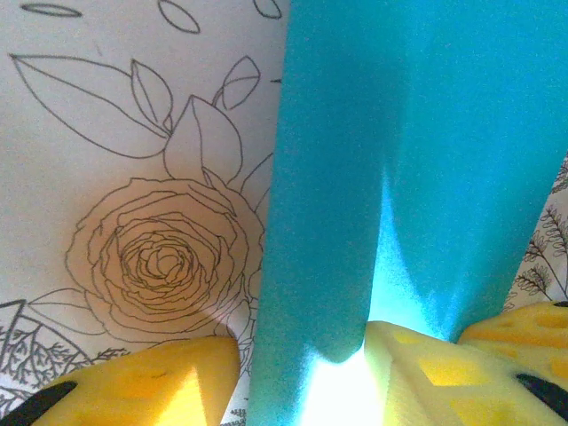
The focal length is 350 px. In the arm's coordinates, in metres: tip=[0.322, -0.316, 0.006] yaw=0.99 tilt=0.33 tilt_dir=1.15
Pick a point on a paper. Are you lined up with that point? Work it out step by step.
Paper: pixel (399, 133)
Going straight down, the gripper lands at: (293, 340)
Error right in the picture ≈ 0.026 m
Error up in the picture ≈ 0.054 m
Picture right, in the arm's axes = (cos(yaw), sin(yaw)) = (cos(0.99), sin(0.99)) = (0.549, 0.836)
Picture up, in the arm's axes = (-sin(yaw), cos(yaw)) = (-0.836, 0.549)
Move = error right × picture right + error up × picture up = 0.026 × (0.549, 0.836) + 0.054 × (-0.836, 0.549) = (-0.031, 0.051) m
Target = tip + move = (0.322, -0.316) + (-0.031, 0.051) = (0.291, -0.265) m
Length of the move = √((-0.031)² + 0.051²) = 0.060 m
Lined up (within 0.02 m)? 0.060 ≥ 0.02, so no
